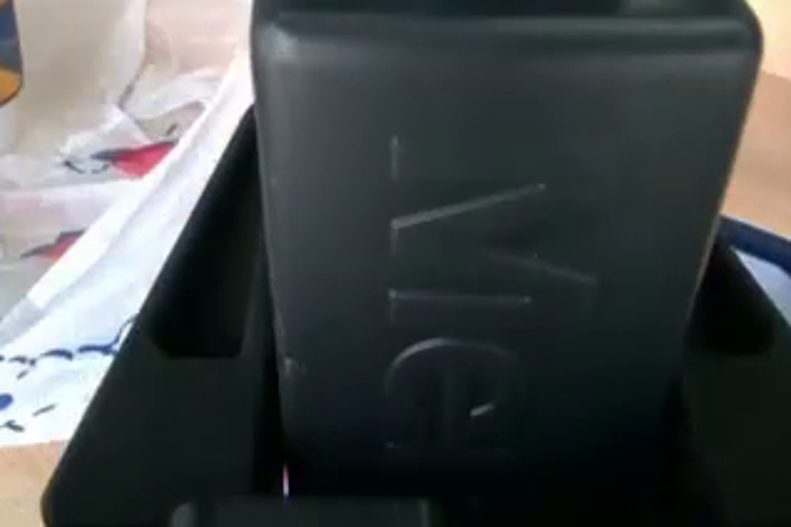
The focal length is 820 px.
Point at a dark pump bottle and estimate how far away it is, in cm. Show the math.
Position in the image: (508, 28)
Edges: (257, 95), (749, 95)
Span in pixels = 749 - 257 = 492 px
Real span ≈ 3.3 cm
Depth = focal length · real span / span in pixels = 820 · 3.3 / 492 = 5.5 cm
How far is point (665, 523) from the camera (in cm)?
7.4
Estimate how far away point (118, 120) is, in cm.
38.9
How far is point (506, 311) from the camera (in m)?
0.064
